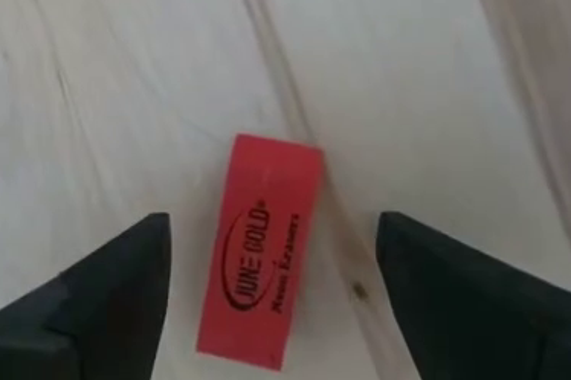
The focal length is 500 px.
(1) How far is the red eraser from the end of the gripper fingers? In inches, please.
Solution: Approximately 0.3 inches.
